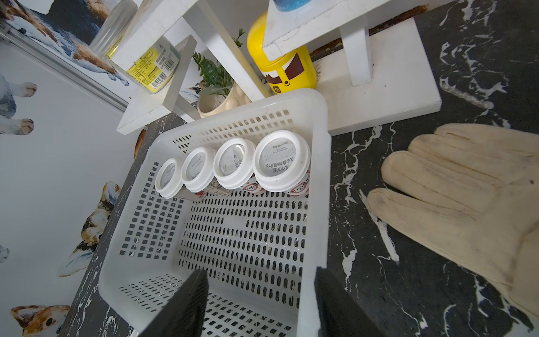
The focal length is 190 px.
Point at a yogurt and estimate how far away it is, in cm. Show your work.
Location: (233, 163)
Edge pixels: (230, 139), (241, 189)
Span in the image = √((241 − 230)² + (189 − 139)²) = 51 px
Physical span ≈ 7.2 cm
Distance = focal length × physical span ÷ span in the image = 190 × 7.2 ÷ 51 = 26.8 cm
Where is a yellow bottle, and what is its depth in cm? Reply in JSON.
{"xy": [289, 73], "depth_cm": 27.5}
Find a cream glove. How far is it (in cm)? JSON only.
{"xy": [466, 170], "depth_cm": 18.5}
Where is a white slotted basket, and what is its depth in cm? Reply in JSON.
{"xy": [255, 239], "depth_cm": 29.2}
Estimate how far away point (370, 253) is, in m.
0.21
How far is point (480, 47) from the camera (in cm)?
22.6
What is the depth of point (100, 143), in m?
0.68
